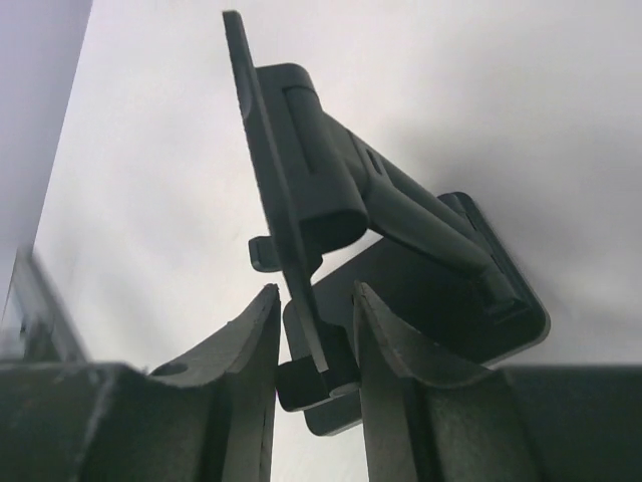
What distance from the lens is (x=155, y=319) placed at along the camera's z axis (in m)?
0.35

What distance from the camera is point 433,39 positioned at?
0.20 meters

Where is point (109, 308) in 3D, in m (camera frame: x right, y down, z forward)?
(-0.233, 0.068, 0.426)

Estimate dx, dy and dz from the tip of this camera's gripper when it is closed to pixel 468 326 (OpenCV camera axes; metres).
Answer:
(0.060, 0.014, 0.006)

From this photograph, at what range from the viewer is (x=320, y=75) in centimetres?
25.1

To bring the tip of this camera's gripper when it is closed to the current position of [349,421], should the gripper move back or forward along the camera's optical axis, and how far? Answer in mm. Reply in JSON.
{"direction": "forward", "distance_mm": 27}

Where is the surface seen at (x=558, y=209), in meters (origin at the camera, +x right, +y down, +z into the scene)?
(0.094, -0.015, 0.154)

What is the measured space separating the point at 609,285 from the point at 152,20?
498mm

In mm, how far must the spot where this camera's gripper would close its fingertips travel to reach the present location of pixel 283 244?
76

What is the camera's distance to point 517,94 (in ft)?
0.56

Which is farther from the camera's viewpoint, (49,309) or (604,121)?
(49,309)

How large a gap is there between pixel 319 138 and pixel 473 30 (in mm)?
145

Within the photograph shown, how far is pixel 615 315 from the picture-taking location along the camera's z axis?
0.14m

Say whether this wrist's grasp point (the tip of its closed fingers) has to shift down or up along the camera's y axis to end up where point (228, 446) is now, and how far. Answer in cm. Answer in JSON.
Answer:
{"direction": "down", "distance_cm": 1.7}

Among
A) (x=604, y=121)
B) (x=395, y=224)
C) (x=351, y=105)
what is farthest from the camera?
(x=351, y=105)

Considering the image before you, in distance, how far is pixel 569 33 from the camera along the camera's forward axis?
0.521 feet

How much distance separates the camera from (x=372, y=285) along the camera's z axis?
0.614 feet

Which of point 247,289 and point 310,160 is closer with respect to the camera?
point 310,160

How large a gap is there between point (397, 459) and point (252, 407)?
3.4 centimetres

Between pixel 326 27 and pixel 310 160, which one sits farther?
pixel 326 27

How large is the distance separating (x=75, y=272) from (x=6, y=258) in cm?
31.3

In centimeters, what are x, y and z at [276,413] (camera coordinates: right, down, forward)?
(-2.8, 10.3, 24.2)

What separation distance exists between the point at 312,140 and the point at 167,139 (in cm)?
33.9

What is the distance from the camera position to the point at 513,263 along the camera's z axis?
158 millimetres

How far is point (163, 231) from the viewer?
0.36m

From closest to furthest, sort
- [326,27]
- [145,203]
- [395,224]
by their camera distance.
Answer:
[395,224] < [326,27] < [145,203]

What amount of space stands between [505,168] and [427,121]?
0.05 metres
